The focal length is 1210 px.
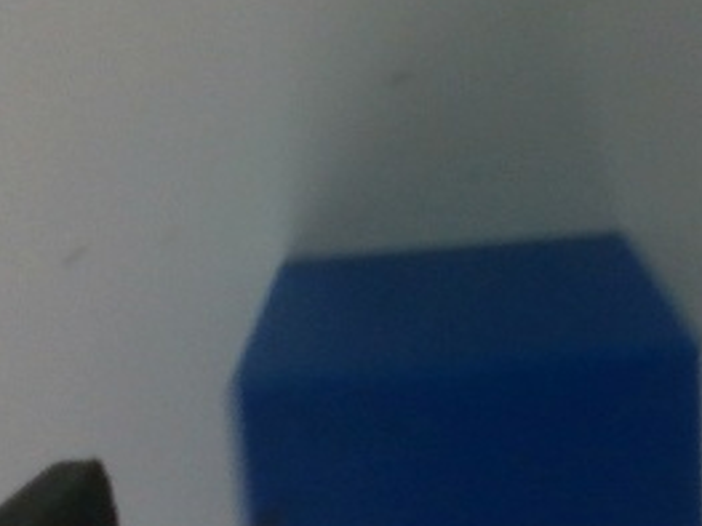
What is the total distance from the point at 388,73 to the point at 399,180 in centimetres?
1.6

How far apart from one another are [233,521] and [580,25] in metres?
0.096

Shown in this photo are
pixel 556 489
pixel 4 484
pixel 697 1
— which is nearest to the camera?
pixel 556 489

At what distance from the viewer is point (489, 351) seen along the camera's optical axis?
148 mm

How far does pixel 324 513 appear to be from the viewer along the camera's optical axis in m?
0.148

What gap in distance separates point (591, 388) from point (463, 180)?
0.152ft

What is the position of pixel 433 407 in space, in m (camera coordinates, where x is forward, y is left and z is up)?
(0.145, -0.010, -0.017)

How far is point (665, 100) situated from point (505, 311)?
0.043 metres

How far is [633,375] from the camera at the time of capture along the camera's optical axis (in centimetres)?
14.6

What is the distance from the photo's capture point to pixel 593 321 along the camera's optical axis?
15.4cm

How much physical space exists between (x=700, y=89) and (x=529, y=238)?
34 mm

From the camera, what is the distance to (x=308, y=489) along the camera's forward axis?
148mm

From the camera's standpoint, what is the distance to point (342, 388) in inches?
5.72

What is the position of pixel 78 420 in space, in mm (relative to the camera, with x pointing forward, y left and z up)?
(193, 42, -24)

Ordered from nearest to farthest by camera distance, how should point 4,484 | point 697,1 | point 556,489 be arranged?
point 556,489 < point 697,1 < point 4,484

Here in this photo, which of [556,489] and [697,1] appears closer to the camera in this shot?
[556,489]

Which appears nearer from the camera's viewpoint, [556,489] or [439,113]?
[556,489]

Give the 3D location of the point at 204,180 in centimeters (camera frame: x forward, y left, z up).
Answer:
(18.2, 2.2, 1.2)

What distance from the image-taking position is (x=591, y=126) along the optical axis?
17.7 centimetres

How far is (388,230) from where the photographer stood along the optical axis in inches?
7.21

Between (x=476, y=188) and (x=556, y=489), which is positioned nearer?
(x=556, y=489)

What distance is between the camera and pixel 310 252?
0.185 meters
